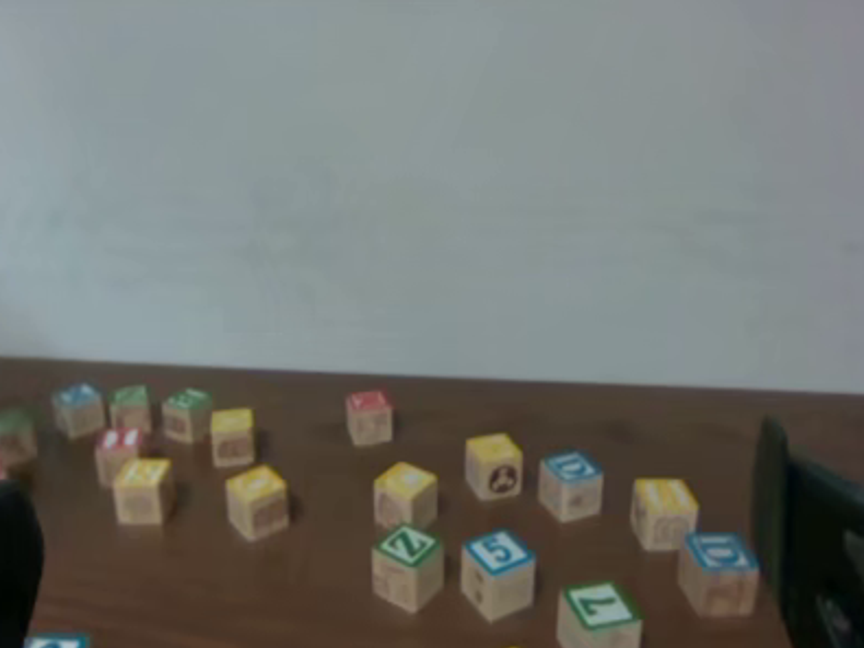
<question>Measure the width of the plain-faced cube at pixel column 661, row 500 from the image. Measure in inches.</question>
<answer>1.5in</answer>
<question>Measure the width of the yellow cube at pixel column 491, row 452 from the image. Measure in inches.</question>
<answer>1.5in</answer>
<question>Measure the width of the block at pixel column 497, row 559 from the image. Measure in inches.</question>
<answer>1.5in</answer>
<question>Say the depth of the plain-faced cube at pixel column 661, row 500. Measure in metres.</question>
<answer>0.431m</answer>
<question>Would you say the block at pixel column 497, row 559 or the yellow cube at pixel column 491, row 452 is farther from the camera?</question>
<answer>the yellow cube</answer>
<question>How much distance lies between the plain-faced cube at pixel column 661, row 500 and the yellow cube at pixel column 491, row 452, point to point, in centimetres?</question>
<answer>11.1cm</answer>
